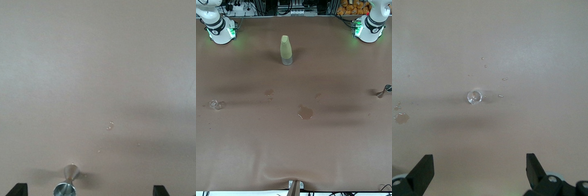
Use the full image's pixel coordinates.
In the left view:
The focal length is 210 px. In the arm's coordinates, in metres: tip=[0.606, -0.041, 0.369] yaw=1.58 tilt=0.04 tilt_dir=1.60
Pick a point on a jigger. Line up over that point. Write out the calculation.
Jigger: at (66, 187)
Going straight down, the gripper lands at: (94, 126)
Error right in the picture ≈ -0.062 m
Error up in the picture ≈ -0.120 m
Picture right, in the arm's axes = (cos(yaw), sin(yaw)) = (cos(1.58), sin(1.58)) = (-0.009, 1.000)
Picture up, in the arm's axes = (-sin(yaw), cos(yaw)) = (-1.000, -0.009)
Move = error right · picture right + error up · picture up = -0.062 · (-0.009, 1.000) + (-0.120) · (-1.000, -0.009) = (0.121, -0.061) m
Goal = tip + move = (0.606, -0.041) + (0.121, -0.061) = (0.727, -0.102) m
Length of the move = √(0.121² + (-0.061)²) = 0.136 m
Already lined up (within 0.02 m)? 0.136 ≥ 0.02, so no
